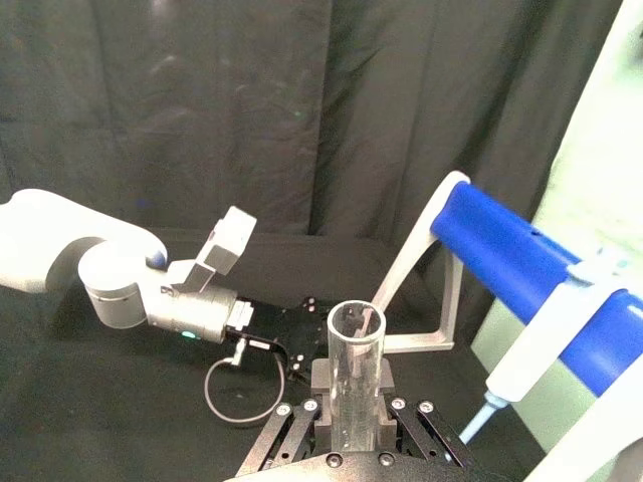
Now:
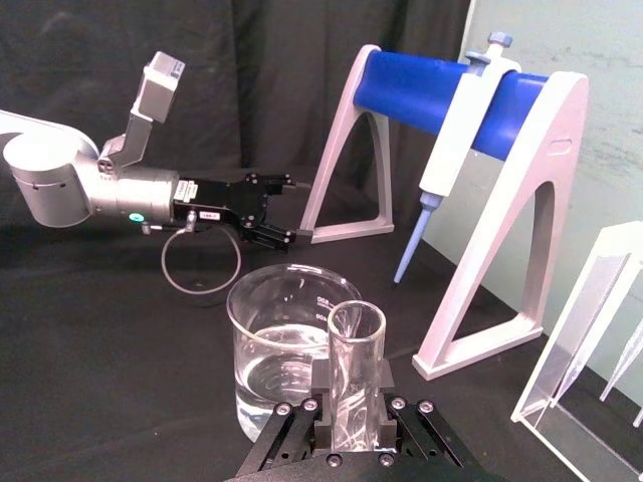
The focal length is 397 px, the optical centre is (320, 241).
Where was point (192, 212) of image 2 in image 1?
[242, 340]
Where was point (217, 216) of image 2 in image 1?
[267, 346]
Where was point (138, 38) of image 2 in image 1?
[228, 109]
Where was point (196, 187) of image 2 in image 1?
[251, 311]
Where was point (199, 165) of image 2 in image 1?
[268, 227]
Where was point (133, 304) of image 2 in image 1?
[172, 411]
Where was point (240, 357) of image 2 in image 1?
out of view
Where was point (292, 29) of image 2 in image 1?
[381, 109]
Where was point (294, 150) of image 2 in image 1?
[364, 223]
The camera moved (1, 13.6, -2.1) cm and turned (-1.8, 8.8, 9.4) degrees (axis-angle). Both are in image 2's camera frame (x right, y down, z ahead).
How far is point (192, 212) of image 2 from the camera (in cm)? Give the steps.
In image 1: (242, 340)
Lens distortion: small
With the camera's turn undone = (242, 340) rotated by (1.8, -8.8, -9.4) degrees = (194, 347)
Disparity in y = 347 - 212 = 135 px
Pixels from centre = 347 - 241 = 106 px
Depth = (focal length × move down - pixels from centre × move ahead) / disparity = (397 × 13.6 - 106 × (-2.1)) / 135 = (5399.2 - (-222.6)) / 135 = 5621.8 / 135 = 41.6 cm
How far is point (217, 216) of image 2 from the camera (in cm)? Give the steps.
In image 1: (267, 346)
Lens distortion: small
With the camera's turn undone = (267, 346) rotated by (1.8, -8.8, -9.4) degrees = (222, 348)
Disparity in y = 348 - 216 = 132 px
Pixels from centre = 348 - 241 = 107 px
Depth = (focal length × move down - pixels from centre × move ahead) / disparity = (397 × 13.6 - 107 × (-2.1)) / 132 = (5399.2 - (-224.7)) / 132 = 5623.9 / 132 = 42.6 cm
